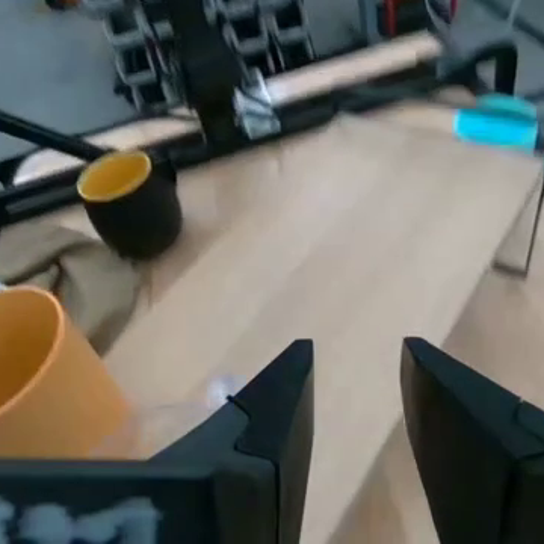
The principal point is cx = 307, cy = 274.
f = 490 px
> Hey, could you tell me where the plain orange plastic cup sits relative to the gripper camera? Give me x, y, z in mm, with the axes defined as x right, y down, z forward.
(-116, 55, 213)
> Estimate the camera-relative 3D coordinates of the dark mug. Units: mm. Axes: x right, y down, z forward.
(-218, -112, 588)
